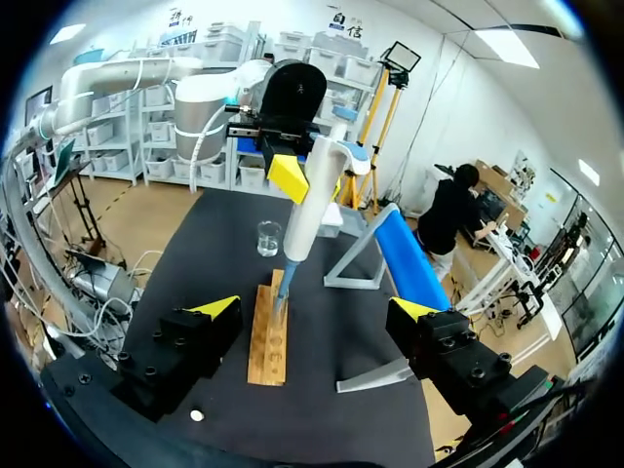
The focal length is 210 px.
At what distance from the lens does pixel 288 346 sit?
1.265 feet

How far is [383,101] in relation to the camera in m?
1.919

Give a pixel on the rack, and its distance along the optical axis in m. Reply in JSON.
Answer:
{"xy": [270, 331], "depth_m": 0.325}

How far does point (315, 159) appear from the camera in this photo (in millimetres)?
145

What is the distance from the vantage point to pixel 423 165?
2.467 m

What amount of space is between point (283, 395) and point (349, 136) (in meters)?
2.356

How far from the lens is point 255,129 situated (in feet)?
0.630

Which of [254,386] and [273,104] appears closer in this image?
[273,104]

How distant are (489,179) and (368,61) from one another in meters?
2.384

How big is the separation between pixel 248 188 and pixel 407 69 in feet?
6.362

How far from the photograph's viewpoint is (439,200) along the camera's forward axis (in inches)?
54.37

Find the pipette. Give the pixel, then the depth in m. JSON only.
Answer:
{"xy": [303, 210], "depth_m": 0.171}

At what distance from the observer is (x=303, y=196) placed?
0.159 m

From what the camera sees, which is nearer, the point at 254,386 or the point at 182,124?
the point at 182,124

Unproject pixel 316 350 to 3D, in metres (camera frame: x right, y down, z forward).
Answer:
(0.001, 0.266, 0.391)

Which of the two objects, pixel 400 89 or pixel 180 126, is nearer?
pixel 180 126

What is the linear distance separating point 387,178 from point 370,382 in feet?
8.634

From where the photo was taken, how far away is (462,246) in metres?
2.493

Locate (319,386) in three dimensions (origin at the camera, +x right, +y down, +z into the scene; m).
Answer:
(0.007, 0.320, 0.324)
